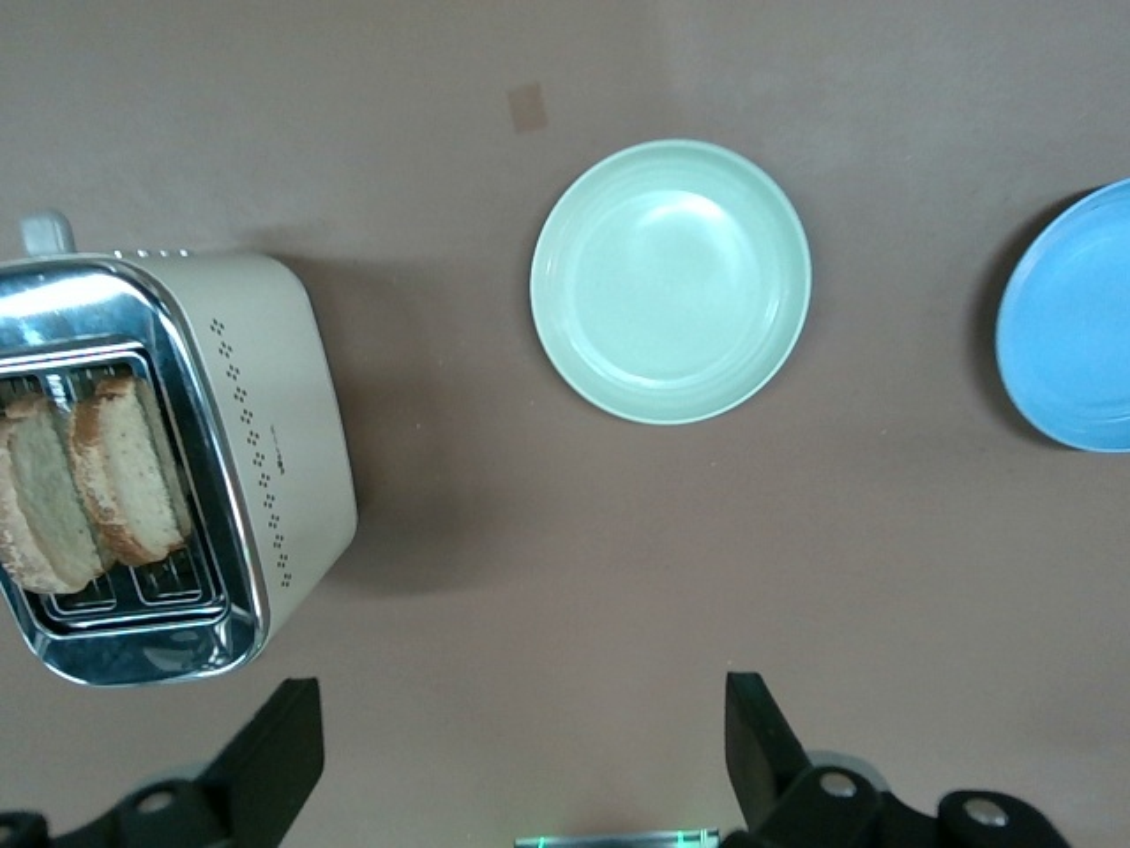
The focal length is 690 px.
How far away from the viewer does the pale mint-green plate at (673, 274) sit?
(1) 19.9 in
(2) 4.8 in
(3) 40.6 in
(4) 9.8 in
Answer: 1
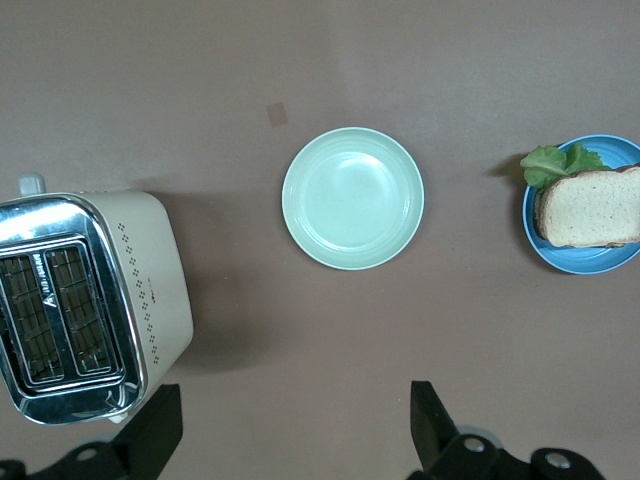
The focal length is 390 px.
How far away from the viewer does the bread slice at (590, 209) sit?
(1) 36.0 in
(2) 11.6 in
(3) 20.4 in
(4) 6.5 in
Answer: 3
